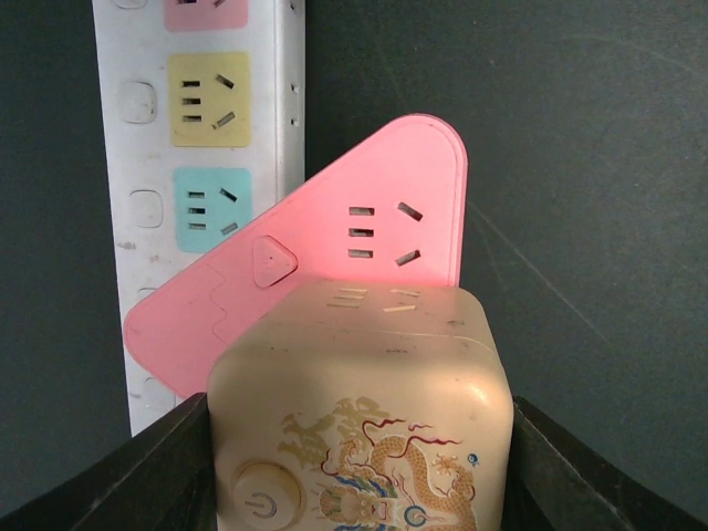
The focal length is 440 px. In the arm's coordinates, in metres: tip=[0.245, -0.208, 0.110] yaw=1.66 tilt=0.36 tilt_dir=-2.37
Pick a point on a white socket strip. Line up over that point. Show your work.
White socket strip: at (136, 43)
Spot straight below the gripper: (357, 418)
Offset right in the picture ≈ -0.102 m
Offset up in the picture ≈ 0.106 m
Picture right, in the arm's axes = (cos(yaw), sin(yaw)) = (cos(1.66), sin(1.66)) = (-0.089, 0.996)
Picture up, in the arm's axes = (-sin(yaw), cos(yaw)) = (-0.996, -0.089)
Move = offset right × picture right + offset up × picture up = -0.102 × (-0.089, 0.996) + 0.106 × (-0.996, -0.089) = (-0.096, -0.111) m
Target = tip + move = (0.245, -0.208) + (-0.096, -0.111) = (0.149, -0.319) m
Distance to move = √((-0.096)² + (-0.111)²) = 0.147 m
Lined up to begin with (within 0.02 m)? 0.147 ≥ 0.02, so no
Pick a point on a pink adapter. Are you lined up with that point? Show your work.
Pink adapter: at (379, 216)
Spot straight below the gripper: (357, 418)
Offset right in the picture ≈ -0.002 m
Offset up in the picture ≈ 0.042 m
Picture right, in the arm's axes = (cos(yaw), sin(yaw)) = (cos(1.66), sin(1.66)) = (-0.089, 0.996)
Picture up, in the arm's axes = (-sin(yaw), cos(yaw)) = (-0.996, -0.089)
Move = offset right × picture right + offset up × picture up = -0.002 × (-0.089, 0.996) + 0.042 × (-0.996, -0.089) = (-0.042, -0.006) m
Target = tip + move = (0.245, -0.208) + (-0.042, -0.006) = (0.203, -0.214) m
Distance to move = √((-0.042)² + (-0.006)²) = 0.042 m
Lined up (within 0.02 m)? 0.042 ≥ 0.02, so no
